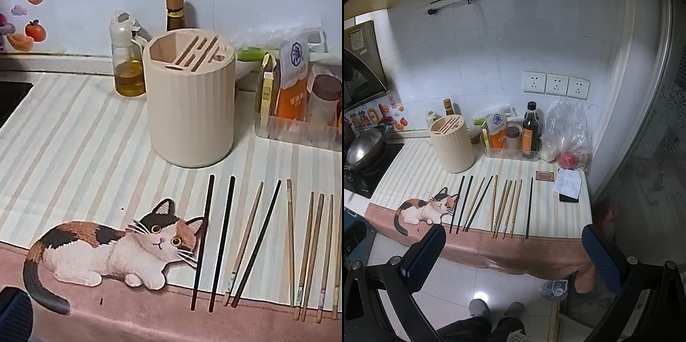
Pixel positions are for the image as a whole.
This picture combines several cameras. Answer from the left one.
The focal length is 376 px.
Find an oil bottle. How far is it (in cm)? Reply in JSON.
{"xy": [128, 64], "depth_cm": 75.5}
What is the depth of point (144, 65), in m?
0.560
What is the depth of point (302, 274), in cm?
53.2
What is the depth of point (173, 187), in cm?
64.7
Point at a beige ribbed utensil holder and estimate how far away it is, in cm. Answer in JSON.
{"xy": [191, 97], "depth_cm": 55.3}
